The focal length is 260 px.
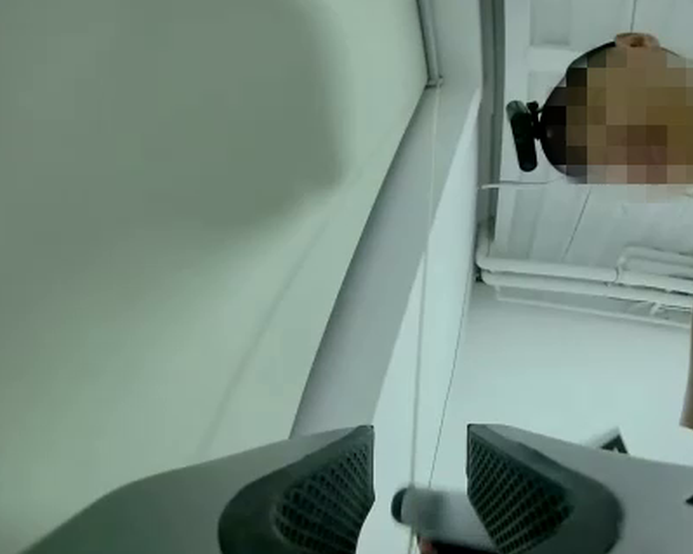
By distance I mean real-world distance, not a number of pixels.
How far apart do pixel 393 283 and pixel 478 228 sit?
1703 mm

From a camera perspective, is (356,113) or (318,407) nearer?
(318,407)

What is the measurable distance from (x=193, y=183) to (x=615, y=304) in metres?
2.444

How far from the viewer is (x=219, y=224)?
225mm

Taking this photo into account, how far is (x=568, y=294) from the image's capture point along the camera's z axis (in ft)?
5.015

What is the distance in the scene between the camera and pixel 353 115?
40.9 centimetres

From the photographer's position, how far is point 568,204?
131.2 cm

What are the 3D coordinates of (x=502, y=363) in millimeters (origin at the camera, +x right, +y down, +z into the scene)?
(1048, 600, 1522)

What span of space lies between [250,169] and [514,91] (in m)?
1.261

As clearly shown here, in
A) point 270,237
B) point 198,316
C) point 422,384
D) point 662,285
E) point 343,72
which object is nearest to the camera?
point 198,316

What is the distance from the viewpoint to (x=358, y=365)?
1.038 feet

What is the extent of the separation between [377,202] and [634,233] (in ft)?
6.640

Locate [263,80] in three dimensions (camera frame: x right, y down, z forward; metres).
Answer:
(-0.092, -0.192, 0.238)

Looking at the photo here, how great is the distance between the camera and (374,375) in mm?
300

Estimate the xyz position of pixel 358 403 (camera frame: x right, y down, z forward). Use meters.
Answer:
(0.009, 0.145, 0.286)

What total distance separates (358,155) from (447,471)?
65.20 inches

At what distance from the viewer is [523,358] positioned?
4.867 feet

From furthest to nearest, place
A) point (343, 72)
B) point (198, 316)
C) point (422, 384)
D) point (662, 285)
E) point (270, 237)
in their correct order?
point (662, 285), point (422, 384), point (343, 72), point (270, 237), point (198, 316)

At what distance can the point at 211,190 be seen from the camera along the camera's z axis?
0.213m

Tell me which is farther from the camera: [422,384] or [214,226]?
[422,384]

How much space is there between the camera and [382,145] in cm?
53.4

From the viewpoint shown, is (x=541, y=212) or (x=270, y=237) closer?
(x=270, y=237)
